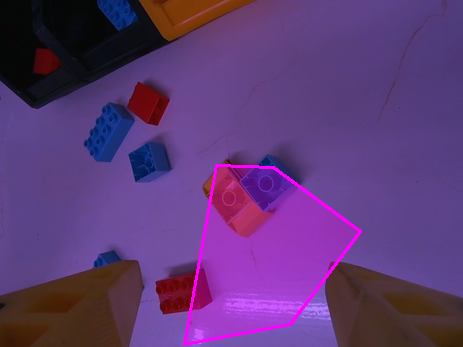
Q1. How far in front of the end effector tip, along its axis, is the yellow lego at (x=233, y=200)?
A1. The fingertips would draw level with the yellow lego at (x=233, y=200) after a forward move of 0.128 m.

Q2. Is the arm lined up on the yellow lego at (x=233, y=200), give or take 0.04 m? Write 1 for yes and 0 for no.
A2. 0

